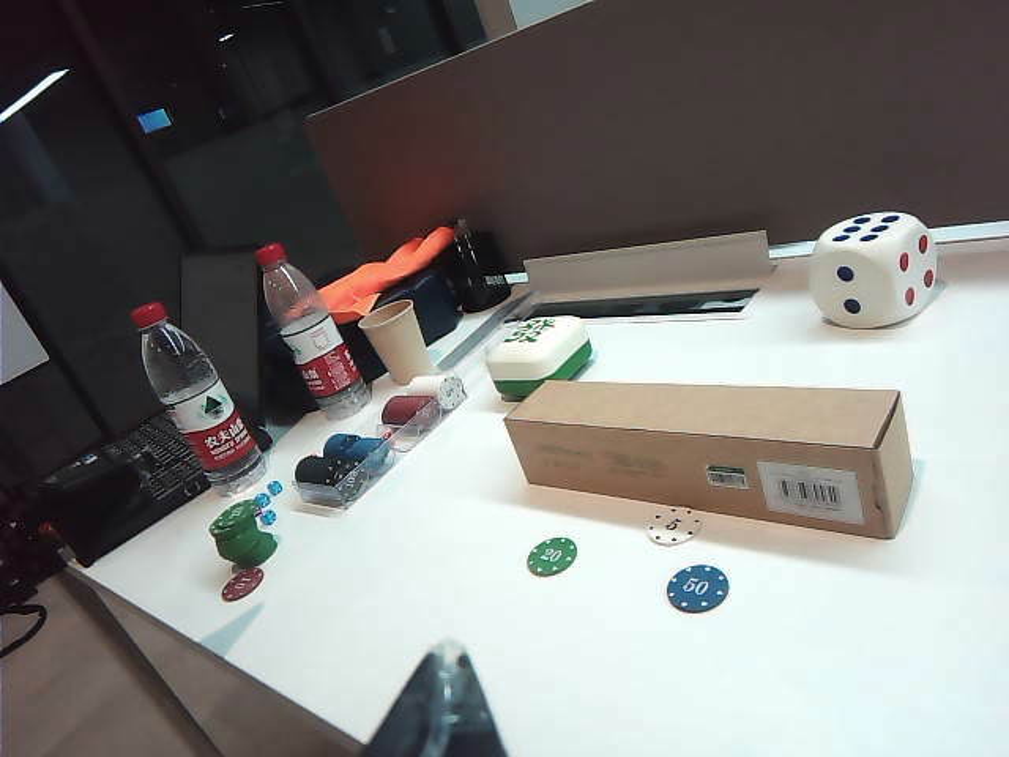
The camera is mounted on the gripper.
Q: open gripper how much for the long brown cardboard box, in centimetres?
A: About 9.0 cm
Q: Is the table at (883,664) or is the long brown cardboard box the farther one from the camera?
A: The long brown cardboard box
Q: Distance, the table to the long brown cardboard box at (708,450), in centimetres?
A: About 16.2 cm
Q: Camera distance of the white chip, in centimetres?
A: About 50.8 cm
Q: How long would the long brown cardboard box be if I held it up to a ruler, in centimetres?
A: About 29.2 cm
